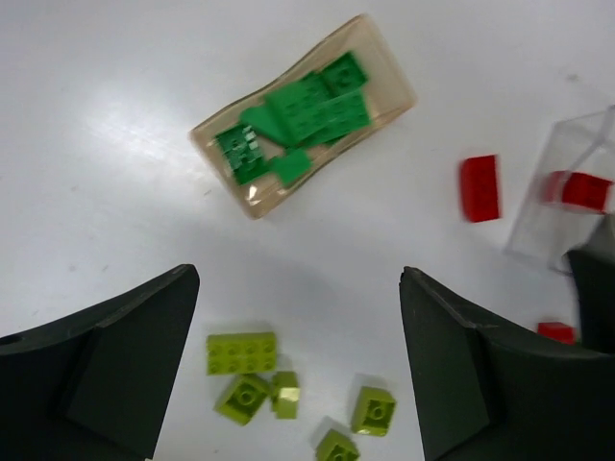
[request] After turning this image 90 degrees to the left, is the red lego near x=479, y=192 in the bottom or top half?
[reply] top
[request] Measuring each object's horizontal distance from the right edge of the image, which is farther, the green brick near x=244, y=352 or the red lego near x=479, y=192?
[reply] the green brick
